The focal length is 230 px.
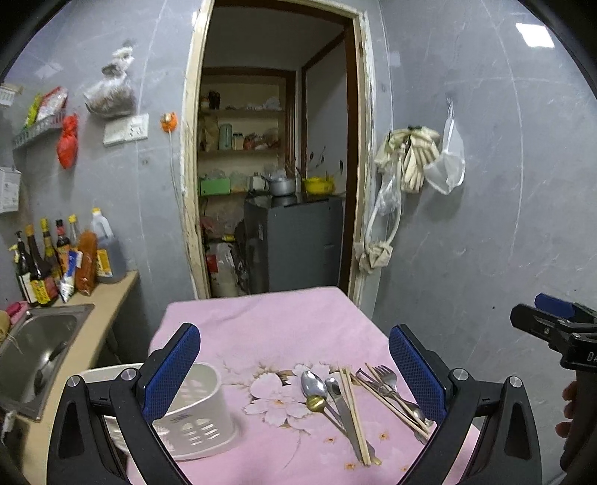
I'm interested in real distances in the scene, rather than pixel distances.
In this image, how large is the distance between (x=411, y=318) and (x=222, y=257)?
4.364ft

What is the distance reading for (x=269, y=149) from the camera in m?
1.923

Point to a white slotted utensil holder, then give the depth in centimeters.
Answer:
(201,414), 17.2 centimeters

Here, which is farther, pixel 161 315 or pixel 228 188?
pixel 228 188

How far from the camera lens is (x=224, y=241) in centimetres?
189.5

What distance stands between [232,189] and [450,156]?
172.6 cm

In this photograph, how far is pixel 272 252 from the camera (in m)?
1.252

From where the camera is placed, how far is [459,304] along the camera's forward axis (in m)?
0.656

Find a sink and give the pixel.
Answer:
(33, 358)

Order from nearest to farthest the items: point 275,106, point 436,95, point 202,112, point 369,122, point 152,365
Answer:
point 152,365, point 436,95, point 369,122, point 202,112, point 275,106

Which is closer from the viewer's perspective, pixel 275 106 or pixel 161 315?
pixel 161 315

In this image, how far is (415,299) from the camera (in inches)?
34.30

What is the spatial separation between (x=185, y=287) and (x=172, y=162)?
44.8cm

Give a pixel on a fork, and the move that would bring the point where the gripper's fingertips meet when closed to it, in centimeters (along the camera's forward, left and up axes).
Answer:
(386, 375), offset (20.5, -15.7, -16.3)

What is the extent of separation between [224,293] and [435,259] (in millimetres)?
1516

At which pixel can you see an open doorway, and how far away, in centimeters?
(275, 179), 146.3 centimeters

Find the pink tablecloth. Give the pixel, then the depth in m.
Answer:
(261, 328), 0.456 m

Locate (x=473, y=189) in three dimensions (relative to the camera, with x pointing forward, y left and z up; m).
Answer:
(0.550, -0.575, 0.227)

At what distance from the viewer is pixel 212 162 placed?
72.13 inches

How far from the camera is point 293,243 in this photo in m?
1.285

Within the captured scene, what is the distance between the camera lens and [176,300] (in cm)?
78.6

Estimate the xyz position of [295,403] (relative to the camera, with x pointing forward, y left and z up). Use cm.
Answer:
(29.1, -0.1, -21.1)
